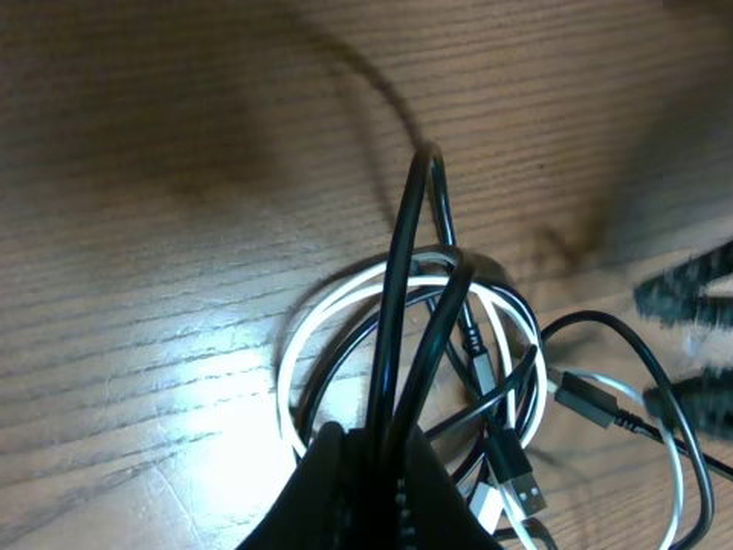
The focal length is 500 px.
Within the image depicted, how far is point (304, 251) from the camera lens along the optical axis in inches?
6.29

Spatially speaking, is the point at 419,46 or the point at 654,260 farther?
the point at 654,260

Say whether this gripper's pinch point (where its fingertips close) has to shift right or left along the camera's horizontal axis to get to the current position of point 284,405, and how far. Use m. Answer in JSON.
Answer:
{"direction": "left", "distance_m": 0.027}

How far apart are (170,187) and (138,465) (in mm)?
89

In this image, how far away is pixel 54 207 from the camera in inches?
5.36

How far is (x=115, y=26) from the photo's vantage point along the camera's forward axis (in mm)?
131

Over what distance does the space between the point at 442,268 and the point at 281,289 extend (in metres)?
0.056

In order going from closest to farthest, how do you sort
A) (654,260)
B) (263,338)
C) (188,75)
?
(188,75) → (263,338) → (654,260)

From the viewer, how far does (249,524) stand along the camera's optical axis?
175 mm

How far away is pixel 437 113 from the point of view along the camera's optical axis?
163 millimetres

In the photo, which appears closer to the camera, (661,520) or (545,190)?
(545,190)

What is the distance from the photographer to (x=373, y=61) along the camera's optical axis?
153mm

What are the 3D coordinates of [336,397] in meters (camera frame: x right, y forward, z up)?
(-0.010, 0.175, -0.043)

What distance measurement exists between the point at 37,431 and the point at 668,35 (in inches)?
9.97

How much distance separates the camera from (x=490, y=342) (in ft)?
0.607

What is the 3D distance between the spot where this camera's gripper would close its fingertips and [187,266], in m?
0.085

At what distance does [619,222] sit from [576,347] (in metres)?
0.053

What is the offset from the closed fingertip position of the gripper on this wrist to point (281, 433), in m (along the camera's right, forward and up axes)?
(-0.029, 0.073, -0.020)

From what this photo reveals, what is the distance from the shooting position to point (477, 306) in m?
0.181

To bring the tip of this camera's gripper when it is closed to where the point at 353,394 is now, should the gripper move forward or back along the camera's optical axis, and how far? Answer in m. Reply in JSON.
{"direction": "forward", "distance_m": 0.081}

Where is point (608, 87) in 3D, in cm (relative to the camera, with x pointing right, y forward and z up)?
(8.9, 17.9, 6.9)

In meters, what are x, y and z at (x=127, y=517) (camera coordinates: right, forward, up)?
(-0.078, 0.162, -0.079)

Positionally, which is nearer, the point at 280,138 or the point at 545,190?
the point at 280,138

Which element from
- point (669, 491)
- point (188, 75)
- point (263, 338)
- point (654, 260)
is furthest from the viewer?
point (669, 491)

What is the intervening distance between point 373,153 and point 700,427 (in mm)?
136

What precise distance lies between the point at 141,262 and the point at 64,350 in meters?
0.034

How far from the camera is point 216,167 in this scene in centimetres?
14.6
